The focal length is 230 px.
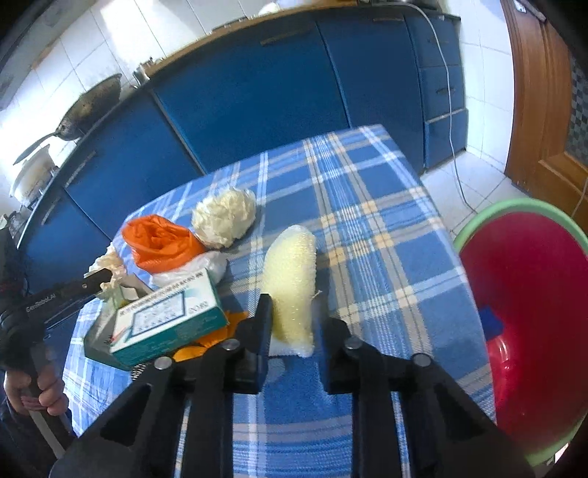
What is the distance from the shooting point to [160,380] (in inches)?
2.20

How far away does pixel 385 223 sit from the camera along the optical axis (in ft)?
0.55

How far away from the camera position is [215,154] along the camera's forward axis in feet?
1.80

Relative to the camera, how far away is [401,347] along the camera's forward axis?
0.355ft

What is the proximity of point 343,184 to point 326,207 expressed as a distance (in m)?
0.04

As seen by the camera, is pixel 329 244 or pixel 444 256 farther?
pixel 329 244

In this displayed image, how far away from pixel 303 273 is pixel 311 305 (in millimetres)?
22

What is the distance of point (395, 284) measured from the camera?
0.13 meters

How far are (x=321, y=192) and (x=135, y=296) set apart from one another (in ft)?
0.65

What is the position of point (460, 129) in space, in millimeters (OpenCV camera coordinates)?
(866, -585, 802)

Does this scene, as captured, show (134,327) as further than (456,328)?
Yes

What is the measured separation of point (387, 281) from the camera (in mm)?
137

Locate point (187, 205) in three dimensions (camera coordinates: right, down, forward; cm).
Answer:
(-15.9, -5.8, 31.9)

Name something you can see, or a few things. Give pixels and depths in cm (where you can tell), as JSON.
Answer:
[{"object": "teal carton", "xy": [169, 320], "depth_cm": 12.1}, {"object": "checked tablecloth", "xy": [368, 206], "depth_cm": 18.5}, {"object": "red bin", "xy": [533, 294]}, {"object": "orange bag", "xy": [158, 243], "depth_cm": 18.7}, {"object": "clear plastic bag", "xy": [207, 263]}, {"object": "pale foam wrap", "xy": [290, 287], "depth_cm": 12.6}]

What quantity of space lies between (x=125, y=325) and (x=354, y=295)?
0.539 feet

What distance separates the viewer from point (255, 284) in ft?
0.58

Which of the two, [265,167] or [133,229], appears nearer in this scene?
[133,229]

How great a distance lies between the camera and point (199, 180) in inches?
14.35
